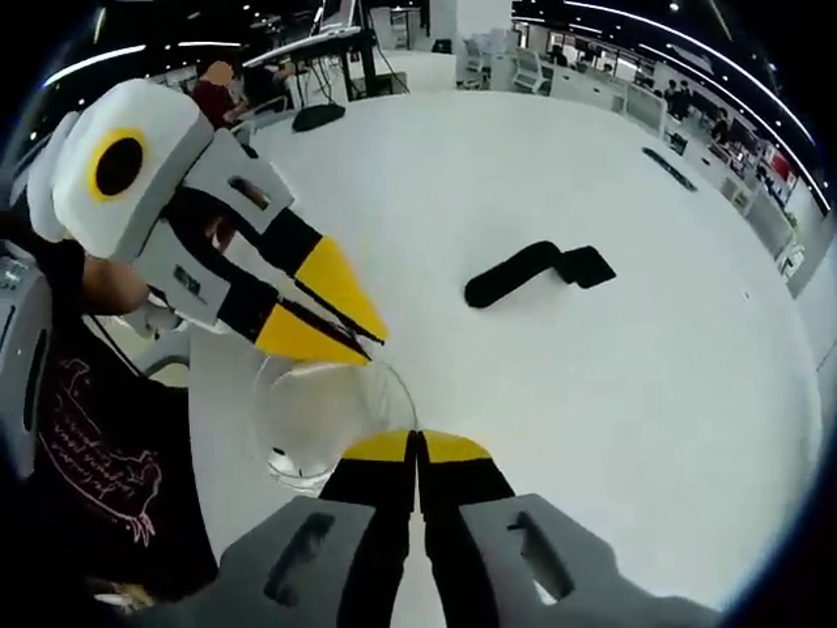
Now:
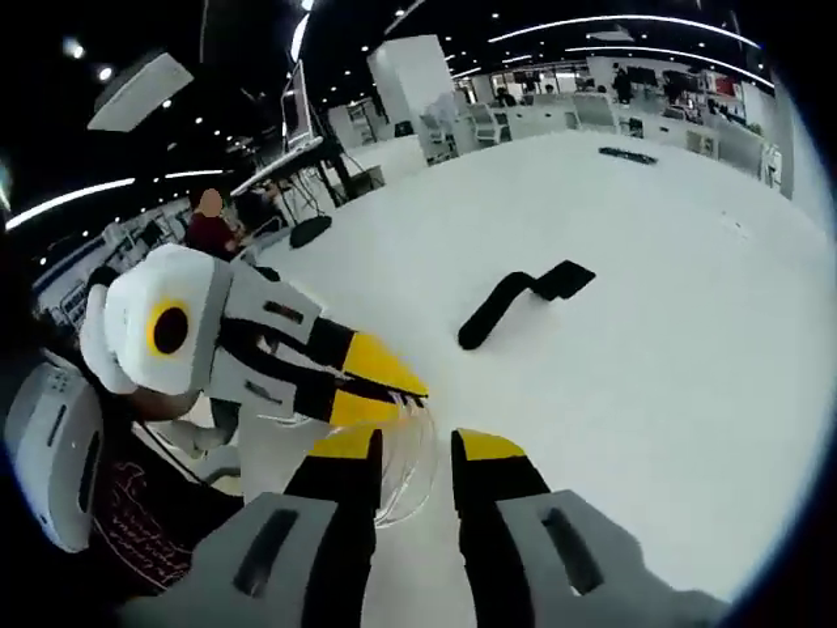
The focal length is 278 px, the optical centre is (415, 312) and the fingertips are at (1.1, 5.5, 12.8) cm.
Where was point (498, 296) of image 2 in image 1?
[521, 261]
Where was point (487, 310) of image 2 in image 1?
[504, 271]
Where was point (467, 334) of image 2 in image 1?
[476, 289]
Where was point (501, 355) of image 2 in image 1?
[506, 323]
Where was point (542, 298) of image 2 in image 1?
[561, 279]
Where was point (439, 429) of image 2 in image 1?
[404, 384]
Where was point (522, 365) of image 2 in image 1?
[525, 343]
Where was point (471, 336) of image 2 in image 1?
[480, 294]
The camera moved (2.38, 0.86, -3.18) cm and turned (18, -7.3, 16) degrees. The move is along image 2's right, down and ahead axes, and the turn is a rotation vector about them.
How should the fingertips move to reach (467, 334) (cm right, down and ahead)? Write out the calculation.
Same point in image 1: (476, 289)
Lens distortion: small
Corrected for the turn = (476, 289) rotated by (-18, 7.3, -16) degrees = (519, 355)
Disparity in x = 519 − 467 = 52 px
Pixels from centre = 519 − 415 = 104 px
Depth = (focal length × move right − pixels from centre × move ahead) / disparity = (278 × 2.38 − 104 × (-3.18)) / 52 = (661.64 − (-330.72)) / 52 = 992.36 / 52 = 19.1 cm
Right of the camera = (x − centre x) × depth / focal length = (467 − 415) × 19.1 / 278 = 3.6 cm
Down from the camera = (y − centre y) × depth / focal length = (334 − 312) × 19.1 / 278 = 1.5 cm
From the fingertips = (right, down, depth) − fingertips = (3.6, 1.5, 19.1) − (1.1, 5.5, 12.8) = (2.5, -4.0, 6.3) cm
Between the fingers? no
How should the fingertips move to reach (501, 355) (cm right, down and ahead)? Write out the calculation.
Same point in image 1: (506, 323)
Lens distortion: small
Corrected for the turn = (506, 323) rotated by (-18, 7.3, -16) degrees = (565, 382)
Disparity in x = 565 − 501 = 64 px
Pixels from centre = 565 − 415 = 150 px
Depth = (focal length × move right − pixels from centre × move ahead) / disparity = (278 × 2.38 − 150 × (-3.18)) / 64 = (661.64 − (-477)) / 64 = 1138.64 / 64 = 17.8 cm
Right of the camera ≈ 5.7 cm
Down from the camera ≈ 2.9 cm
From the fingertips = (right, down, depth) − fingertips = (5.7, 2.9, 17.8) − (1.1, 5.5, 12.8) = (4.6, -2.6, 5.0) cm
Between the fingers? no
